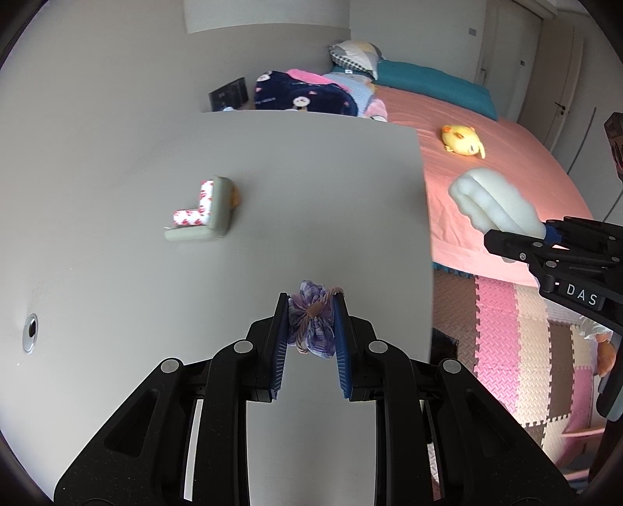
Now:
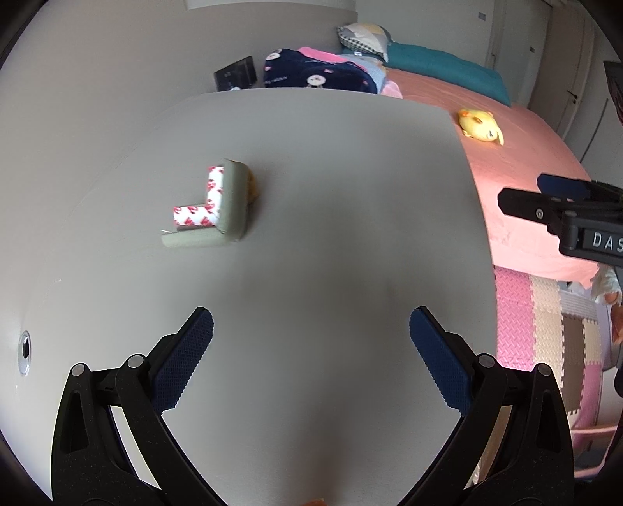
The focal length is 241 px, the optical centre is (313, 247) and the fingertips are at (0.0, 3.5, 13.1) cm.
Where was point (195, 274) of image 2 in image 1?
[187, 264]
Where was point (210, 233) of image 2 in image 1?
[201, 229]
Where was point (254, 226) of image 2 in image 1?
[235, 226]
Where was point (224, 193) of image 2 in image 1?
[213, 200]
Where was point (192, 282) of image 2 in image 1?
[183, 270]
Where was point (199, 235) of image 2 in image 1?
[192, 231]
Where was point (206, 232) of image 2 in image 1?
[198, 229]
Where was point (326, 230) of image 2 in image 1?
[293, 232]
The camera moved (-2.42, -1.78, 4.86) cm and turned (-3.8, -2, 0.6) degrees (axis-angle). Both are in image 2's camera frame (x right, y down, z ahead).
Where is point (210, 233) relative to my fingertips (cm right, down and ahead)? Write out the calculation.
Same point in image 1: (201, 229)
Lens distortion: small
Corrected for the turn = (201, 229) rotated by (3.8, 2, -0.6) degrees = (210, 214)
Disparity in y = 214 - 233 = -19 px
Pixels from centre = 214 - 247 = -33 px
Depth = (focal length × move down - pixels from centre × move ahead) / disparity = (241 × (-1.78) - (-33) × 4.86) / (-19) = (-428.98 - (-160.38)) / (-19) = -268.6 / (-19) = 14.1 cm
Right of the camera ≈ -6.5 cm
Down from the camera ≈ -0.9 cm
From the fingertips = (right, down, depth) - fingertips = (-6.5, -0.9, 14.1) - (0.0, 3.5, 13.1) = (-6.5, -4.4, 1.0) cm
Between the fingers? no
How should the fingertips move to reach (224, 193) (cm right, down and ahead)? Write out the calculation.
Same point in image 1: (213, 200)
Lens distortion: small
Corrected for the turn = (213, 200) rotated by (3.8, 2, -0.6) degrees = (221, 185)
Disparity in y = 185 - 193 = -8 px, too small to triangulate
Estimated depth ≈ 14.8 cm
Right of the camera ≈ -5.8 cm
Down from the camera ≈ -3.6 cm
From the fingertips = (right, down, depth) - fingertips = (-5.8, -3.6, 14.8) - (0.0, 3.5, 13.1) = (-5.8, -7.1, 1.7) cm
Between the fingers? no
